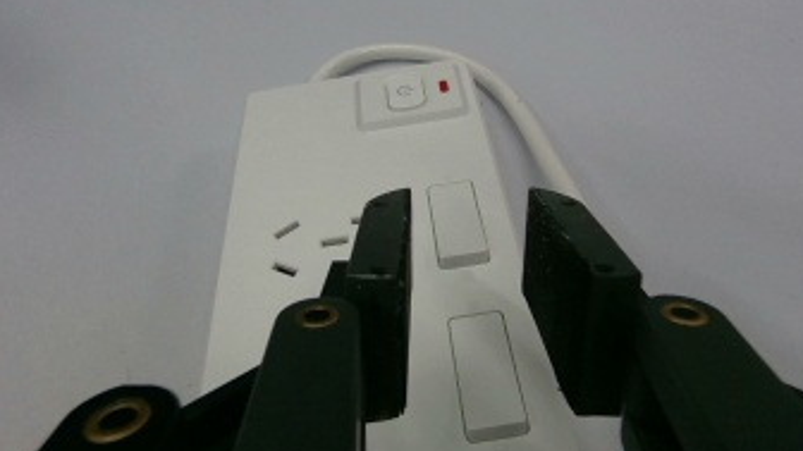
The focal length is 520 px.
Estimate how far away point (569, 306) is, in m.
0.08
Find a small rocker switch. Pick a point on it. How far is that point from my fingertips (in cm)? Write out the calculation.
Where the fingertips would meet: pixel (465, 228), depth ≈ 11.2 cm
Small rocker switch: pixel (457, 225), depth ≈ 14.5 cm
Ahead = object depth − fingertip depth = 14.5 − 11.2 = 3.3 cm
Right of the fingertips ≈ 0.0 cm
Down from the fingertips ≈ 0.1 cm
Distance = √(ahead² + right² + down²) = √(3.3² + 0.0² + 0.1²) = 3.3 cm
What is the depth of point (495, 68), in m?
0.23
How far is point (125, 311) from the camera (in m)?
0.17
